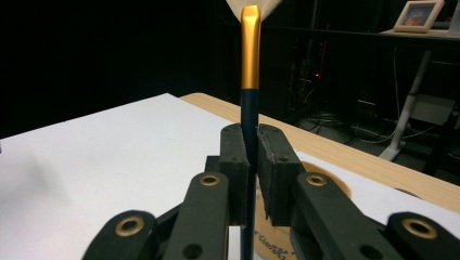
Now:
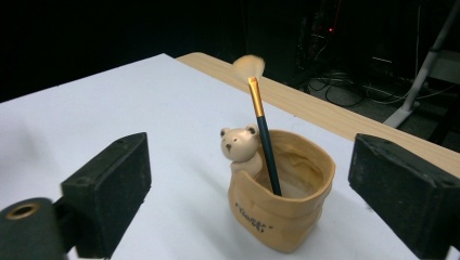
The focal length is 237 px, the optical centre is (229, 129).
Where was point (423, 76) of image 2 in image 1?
[406, 117]
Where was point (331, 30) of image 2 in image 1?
[317, 76]
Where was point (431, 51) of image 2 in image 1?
[409, 95]
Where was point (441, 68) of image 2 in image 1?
[420, 110]
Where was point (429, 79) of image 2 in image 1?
[411, 120]
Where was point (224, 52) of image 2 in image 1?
[218, 93]
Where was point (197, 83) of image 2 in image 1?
[202, 121]
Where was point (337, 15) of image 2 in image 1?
[323, 62]
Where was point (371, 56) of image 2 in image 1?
[356, 99]
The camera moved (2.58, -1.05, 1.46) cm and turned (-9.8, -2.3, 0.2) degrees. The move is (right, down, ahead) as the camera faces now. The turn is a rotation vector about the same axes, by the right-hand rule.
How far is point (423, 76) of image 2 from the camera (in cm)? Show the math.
Match in image 1: (406, 117)
Lens distortion: small
Without the rotation = (406, 117) rotated by (9.8, 2.3, -0.2) degrees = (426, 74)
Shift in x = 426 - 423 = 3 px, too small to triangulate
Estimated depth: about 123.1 cm
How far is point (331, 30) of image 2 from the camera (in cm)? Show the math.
Match in image 1: (317, 76)
Lens distortion: small
Without the rotation = (317, 76) rotated by (9.8, 2.3, -0.2) degrees = (333, 30)
Shift in x = 333 - 331 = 2 px, too small to triangulate
Estimated depth: about 174.7 cm
